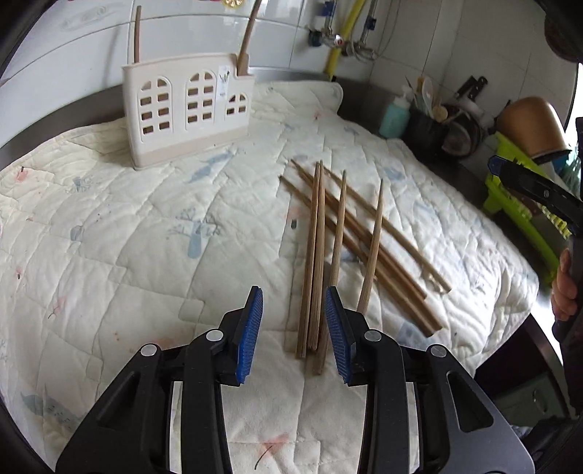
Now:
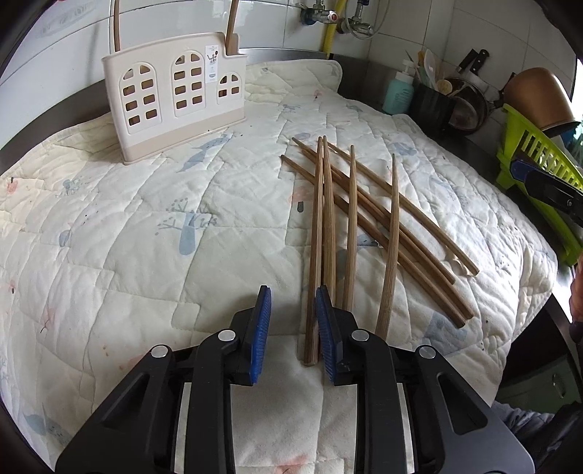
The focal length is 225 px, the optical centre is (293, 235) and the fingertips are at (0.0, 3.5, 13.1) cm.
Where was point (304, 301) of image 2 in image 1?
[294, 304]
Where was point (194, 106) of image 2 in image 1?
[204, 122]
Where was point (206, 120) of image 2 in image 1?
[213, 136]
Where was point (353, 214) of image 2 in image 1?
[340, 233]
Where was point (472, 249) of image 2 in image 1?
[447, 269]
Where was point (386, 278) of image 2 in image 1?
[363, 289]
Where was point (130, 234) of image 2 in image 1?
[143, 236]
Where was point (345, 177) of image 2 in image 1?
[335, 199]
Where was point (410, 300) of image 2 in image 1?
[383, 310]
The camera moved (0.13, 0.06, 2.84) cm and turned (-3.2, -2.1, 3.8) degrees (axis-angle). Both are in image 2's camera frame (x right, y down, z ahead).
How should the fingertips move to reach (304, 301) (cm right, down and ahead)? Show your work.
Same point in image 1: (294, 304)
Lens distortion: small
Corrected for the turn = (294, 304) rotated by (3.2, 2.1, -3.8) degrees = (306, 290)
Disparity in y = 290 − 301 = -11 px
Pixels from centre = 290 − 235 = 55 px
Depth = (focal length × move down − pixels from centre × move ahead) ÷ disparity = (225 × 0.06 − 55 × 2.84) ÷ (-11) = (13.5 − 156.2) ÷ (-11) = -142.7 ÷ (-11) = 13.0 cm
Right of the camera = (x − centre x) × depth ÷ focal length = (304 − 293) × 13.0 ÷ 225 = 0.6 cm
Down from the camera = (y − centre y) × depth ÷ focal length = (301 − 235) × 13.0 ÷ 225 = 3.8 cm
From the fingertips = (right, down, depth) − fingertips = (0.6, 3.8, 13.0) − (0.0, 3.5, 13.1) = (0.6, 0.3, -0.1) cm
Would closing now pinch that exact spot? yes
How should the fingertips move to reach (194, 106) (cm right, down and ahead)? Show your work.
Same point in image 1: (204, 122)
Lens distortion: too large to triangulate
Depth ≈ 22.8 cm
Right of the camera ≈ -12.4 cm
Down from the camera ≈ -16.2 cm
From the fingertips = (right, down, depth) − fingertips = (-12.4, -16.2, 22.8) − (0.0, 3.5, 13.1) = (-12.4, -19.7, 9.7) cm
Would closing now pinch that exact spot? no
